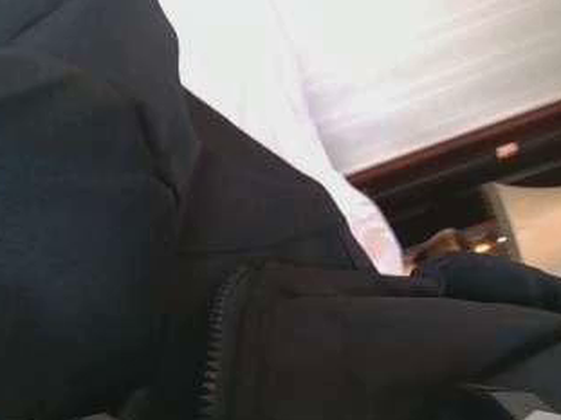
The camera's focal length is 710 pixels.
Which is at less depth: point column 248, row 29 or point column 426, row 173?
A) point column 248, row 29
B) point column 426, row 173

A)

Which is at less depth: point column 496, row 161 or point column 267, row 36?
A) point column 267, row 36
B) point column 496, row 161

A)

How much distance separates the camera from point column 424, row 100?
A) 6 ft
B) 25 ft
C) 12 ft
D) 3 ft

C)

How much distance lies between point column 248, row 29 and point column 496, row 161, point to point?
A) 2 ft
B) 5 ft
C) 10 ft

C)

